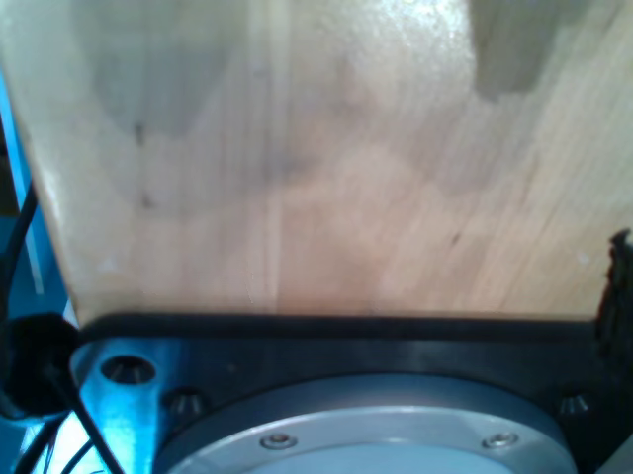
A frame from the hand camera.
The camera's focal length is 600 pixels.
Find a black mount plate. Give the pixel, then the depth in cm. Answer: column 326, row 341, 13.4cm
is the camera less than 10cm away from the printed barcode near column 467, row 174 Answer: I can't answer that: there isn't a printed barcode in the photo.
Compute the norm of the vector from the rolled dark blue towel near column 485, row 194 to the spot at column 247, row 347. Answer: I can't answer that: there isn't a rolled dark blue towel in the photo.
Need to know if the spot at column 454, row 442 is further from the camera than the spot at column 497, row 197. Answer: Yep
